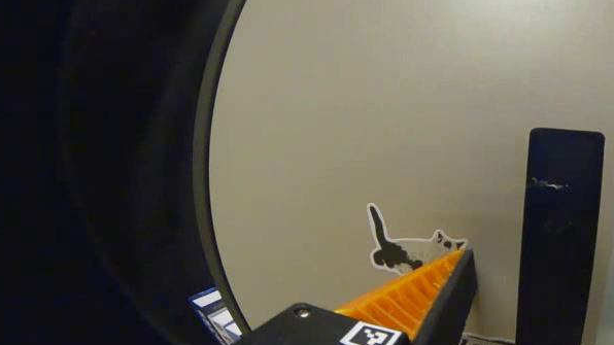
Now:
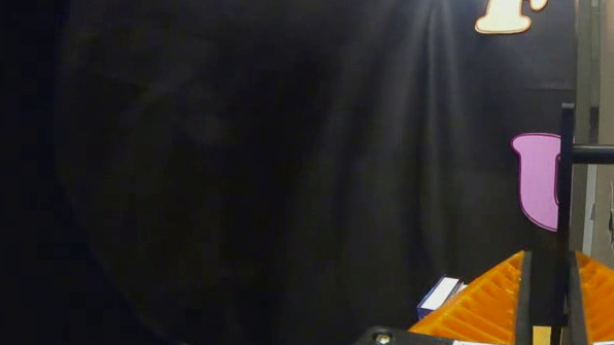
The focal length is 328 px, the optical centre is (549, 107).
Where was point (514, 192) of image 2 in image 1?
hidden
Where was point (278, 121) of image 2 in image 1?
[119, 88]
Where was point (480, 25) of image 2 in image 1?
hidden
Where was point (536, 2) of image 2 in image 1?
out of view
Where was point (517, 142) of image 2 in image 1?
hidden
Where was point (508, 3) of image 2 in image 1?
out of view
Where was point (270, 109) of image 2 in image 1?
out of view
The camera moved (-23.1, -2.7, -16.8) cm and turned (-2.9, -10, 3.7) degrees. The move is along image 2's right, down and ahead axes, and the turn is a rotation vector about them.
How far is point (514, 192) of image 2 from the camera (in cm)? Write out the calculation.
Match in image 1: hidden, so can't triangulate
Depth by eye ≈ 86.4 cm
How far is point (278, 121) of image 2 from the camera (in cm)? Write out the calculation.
Match in image 1: (119, 88)
Lens distortion: too large to triangulate
Depth by eye ≈ 43.3 cm
